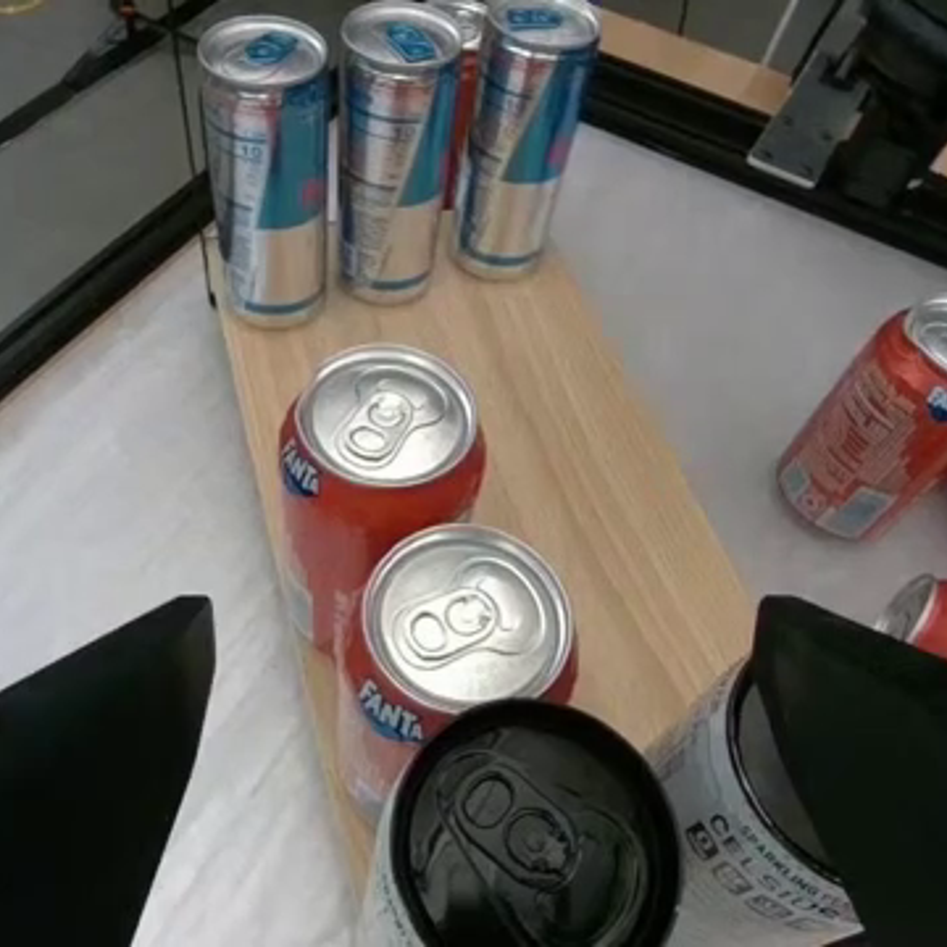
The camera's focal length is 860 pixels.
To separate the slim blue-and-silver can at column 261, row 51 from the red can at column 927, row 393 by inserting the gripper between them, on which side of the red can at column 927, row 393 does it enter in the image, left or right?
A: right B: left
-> B
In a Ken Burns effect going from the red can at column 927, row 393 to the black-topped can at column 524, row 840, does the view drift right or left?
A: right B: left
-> B
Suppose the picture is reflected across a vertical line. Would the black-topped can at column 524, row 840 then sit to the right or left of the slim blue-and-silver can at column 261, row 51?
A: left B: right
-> A
